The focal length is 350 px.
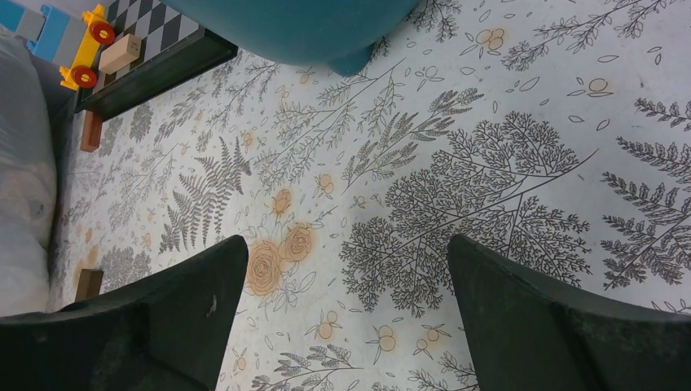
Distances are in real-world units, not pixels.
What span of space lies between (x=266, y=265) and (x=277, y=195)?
0.06 metres

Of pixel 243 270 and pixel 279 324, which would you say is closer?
pixel 243 270

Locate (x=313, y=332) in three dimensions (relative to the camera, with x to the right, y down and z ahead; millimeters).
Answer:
(-25, 93, 245)

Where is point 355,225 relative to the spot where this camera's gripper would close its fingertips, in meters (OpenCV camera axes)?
(0.005, -0.001, 0.093)

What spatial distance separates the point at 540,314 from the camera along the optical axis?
7.7cm

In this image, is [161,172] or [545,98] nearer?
[545,98]

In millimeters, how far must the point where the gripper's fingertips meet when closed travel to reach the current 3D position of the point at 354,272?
92

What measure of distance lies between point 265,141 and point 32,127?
0.47 metres

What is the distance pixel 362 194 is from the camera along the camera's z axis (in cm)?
24.4

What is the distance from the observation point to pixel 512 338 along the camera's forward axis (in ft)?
0.30

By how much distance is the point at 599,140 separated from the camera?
17.1 cm

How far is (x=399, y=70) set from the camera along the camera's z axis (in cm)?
24.6

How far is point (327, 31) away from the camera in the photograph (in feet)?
0.71

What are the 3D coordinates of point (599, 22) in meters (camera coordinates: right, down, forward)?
(0.130, -0.092, 0.181)

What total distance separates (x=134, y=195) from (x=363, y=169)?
1.101 feet

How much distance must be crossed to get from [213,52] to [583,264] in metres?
0.37

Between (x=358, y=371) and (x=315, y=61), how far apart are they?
209 millimetres

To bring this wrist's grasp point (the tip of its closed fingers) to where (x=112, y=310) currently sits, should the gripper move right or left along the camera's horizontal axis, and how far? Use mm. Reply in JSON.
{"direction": "left", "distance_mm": 47}

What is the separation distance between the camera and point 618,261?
15.9 cm

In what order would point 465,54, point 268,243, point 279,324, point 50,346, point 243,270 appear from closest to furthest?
point 50,346
point 243,270
point 465,54
point 279,324
point 268,243

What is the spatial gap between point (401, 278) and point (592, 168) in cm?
11.7

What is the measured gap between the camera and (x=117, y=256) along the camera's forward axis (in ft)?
1.41

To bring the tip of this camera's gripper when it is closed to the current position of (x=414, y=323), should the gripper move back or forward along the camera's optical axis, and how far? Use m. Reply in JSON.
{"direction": "forward", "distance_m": 0.057}

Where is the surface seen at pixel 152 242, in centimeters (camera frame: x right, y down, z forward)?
(-21.7, 4.7, 38.8)

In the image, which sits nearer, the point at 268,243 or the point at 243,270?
the point at 243,270

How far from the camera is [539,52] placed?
0.20 meters

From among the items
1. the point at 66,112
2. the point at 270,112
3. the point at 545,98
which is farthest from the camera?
the point at 66,112
